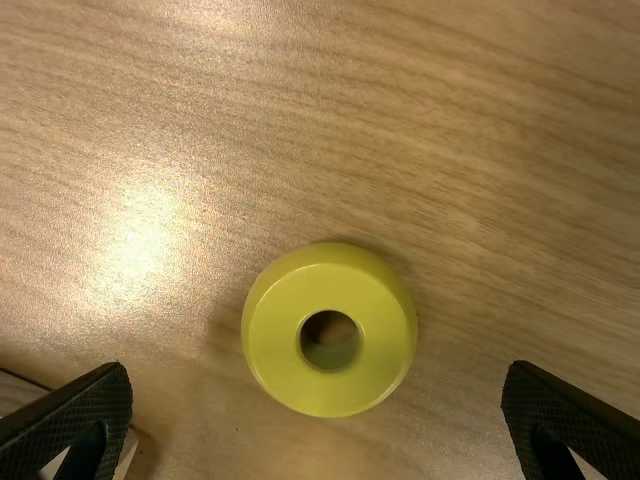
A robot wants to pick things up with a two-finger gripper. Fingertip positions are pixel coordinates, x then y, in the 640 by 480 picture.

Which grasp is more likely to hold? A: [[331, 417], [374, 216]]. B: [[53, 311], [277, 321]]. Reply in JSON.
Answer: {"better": "A", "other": "finger_hits_object"}

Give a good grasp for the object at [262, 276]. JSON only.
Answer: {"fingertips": [[210, 311], [446, 322]]}

